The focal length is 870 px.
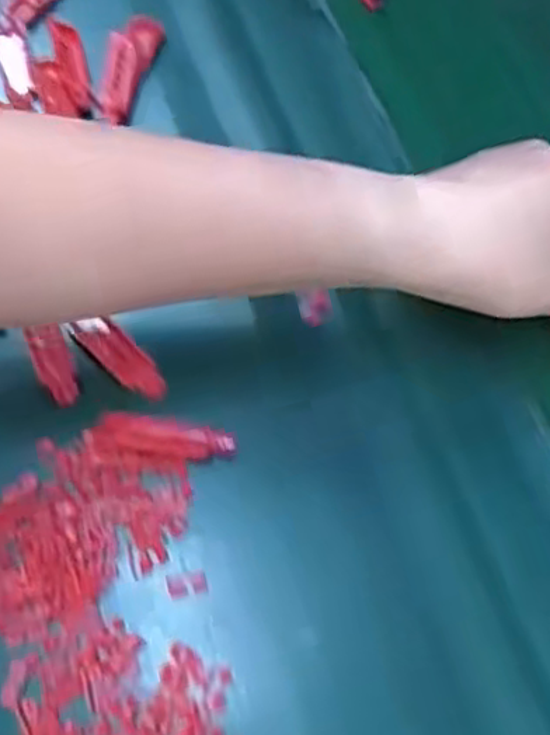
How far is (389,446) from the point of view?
0.407 meters

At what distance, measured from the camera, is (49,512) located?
347 millimetres

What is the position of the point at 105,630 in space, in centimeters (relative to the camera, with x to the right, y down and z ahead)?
(-6.2, 9.7, 33.4)

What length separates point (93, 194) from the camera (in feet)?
0.917

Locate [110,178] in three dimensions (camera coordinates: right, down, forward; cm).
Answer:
(-5.2, -6.1, 27.9)

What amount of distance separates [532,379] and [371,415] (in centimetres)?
7.6

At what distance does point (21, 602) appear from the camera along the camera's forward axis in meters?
0.337

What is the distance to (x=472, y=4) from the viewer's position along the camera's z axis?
3.026 feet

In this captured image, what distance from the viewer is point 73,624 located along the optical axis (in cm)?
33.5

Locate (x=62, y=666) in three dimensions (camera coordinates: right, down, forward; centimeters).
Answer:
(-7.7, 10.8, 32.8)

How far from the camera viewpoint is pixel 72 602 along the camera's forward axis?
13.29 inches

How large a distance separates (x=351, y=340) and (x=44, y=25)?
0.227 m

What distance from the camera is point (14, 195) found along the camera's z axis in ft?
0.901

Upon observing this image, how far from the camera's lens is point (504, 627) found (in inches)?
15.02

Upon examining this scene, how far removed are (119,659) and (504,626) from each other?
0.166 m

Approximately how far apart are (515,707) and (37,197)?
0.927ft

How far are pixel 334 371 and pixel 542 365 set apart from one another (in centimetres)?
9.4
